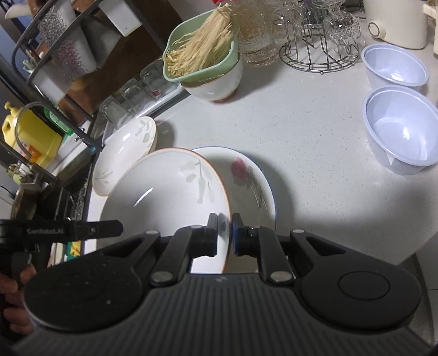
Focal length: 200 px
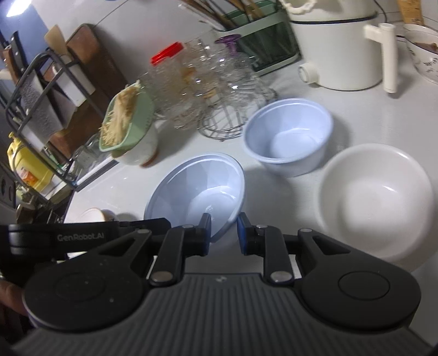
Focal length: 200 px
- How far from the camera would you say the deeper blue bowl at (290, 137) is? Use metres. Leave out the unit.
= 0.286
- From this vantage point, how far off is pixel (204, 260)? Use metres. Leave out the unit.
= 0.219
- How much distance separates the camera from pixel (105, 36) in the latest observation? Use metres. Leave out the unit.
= 0.406
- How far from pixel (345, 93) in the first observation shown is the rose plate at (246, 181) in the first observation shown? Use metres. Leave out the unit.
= 0.209
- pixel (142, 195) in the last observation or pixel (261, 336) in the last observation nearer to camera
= pixel (261, 336) in the last observation
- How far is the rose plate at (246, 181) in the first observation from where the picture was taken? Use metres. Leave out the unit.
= 0.230
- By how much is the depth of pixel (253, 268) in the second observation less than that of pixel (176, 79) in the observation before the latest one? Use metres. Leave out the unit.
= 0.110
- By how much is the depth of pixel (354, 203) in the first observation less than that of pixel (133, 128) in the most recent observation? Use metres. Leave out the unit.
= 0.151
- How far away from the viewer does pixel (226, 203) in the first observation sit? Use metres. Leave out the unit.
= 0.135
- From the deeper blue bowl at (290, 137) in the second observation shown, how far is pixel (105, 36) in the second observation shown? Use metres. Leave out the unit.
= 0.547
